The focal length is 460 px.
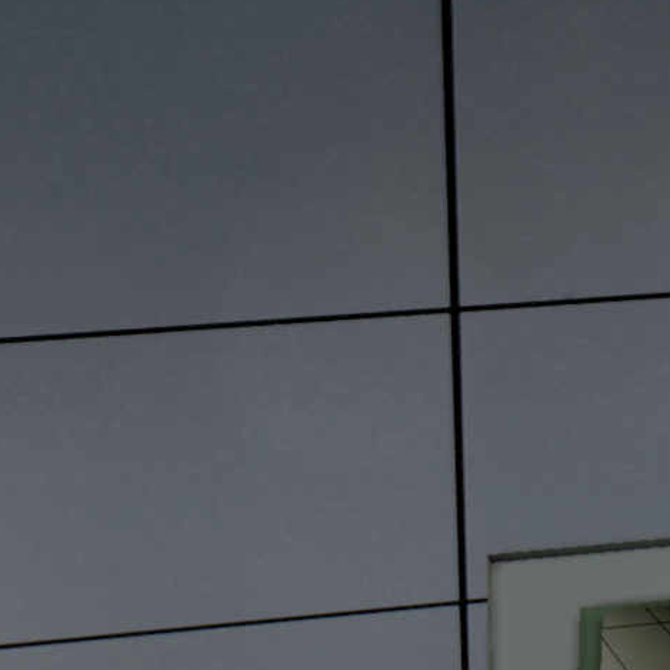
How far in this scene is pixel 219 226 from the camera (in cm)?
67

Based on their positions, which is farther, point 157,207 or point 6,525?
point 6,525

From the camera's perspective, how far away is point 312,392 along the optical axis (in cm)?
68

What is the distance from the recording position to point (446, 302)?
2.19 ft

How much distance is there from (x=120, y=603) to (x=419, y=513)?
501 millimetres

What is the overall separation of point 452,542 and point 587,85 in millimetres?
698

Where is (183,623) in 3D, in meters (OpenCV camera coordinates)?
(-0.25, 0.47, 0.73)

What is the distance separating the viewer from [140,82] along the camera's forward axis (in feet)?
2.14

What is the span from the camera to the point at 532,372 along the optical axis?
0.67m

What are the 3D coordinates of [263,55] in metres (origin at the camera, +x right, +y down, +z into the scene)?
(-0.09, -0.36, 0.64)

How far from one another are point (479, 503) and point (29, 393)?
0.70 metres

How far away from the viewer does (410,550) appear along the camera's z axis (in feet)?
2.31

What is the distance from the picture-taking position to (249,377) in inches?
27.0

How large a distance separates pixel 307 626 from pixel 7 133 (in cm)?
84

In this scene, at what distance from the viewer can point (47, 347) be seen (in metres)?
0.69

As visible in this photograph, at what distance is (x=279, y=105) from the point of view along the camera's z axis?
2.13 feet

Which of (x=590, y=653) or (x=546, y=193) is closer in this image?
(x=546, y=193)

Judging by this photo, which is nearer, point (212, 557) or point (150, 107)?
point (150, 107)

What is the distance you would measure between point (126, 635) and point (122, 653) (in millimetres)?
36

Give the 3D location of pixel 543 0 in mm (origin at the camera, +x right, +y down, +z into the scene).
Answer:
(277, -435, 629)

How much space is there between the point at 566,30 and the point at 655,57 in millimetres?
129
